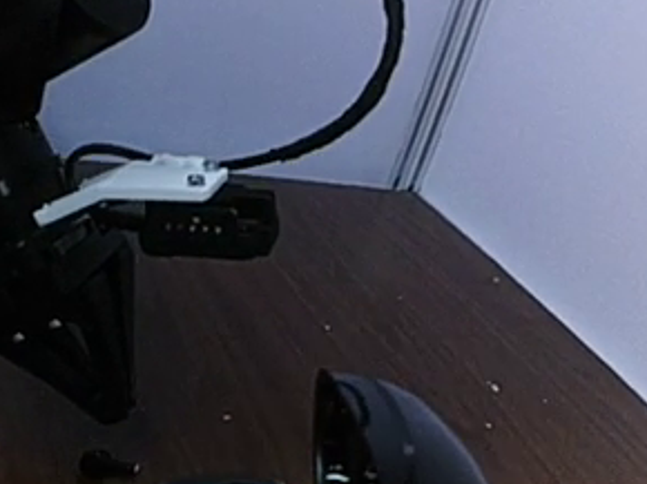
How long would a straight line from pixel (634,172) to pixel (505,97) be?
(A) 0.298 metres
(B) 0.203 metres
B
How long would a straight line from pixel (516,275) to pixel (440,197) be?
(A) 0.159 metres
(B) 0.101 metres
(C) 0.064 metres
A
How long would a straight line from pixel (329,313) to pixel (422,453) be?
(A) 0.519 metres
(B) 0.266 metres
A
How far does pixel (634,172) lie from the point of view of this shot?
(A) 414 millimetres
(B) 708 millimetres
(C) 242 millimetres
B
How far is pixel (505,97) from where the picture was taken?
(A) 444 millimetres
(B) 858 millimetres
B
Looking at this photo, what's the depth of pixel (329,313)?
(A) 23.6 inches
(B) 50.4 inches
A
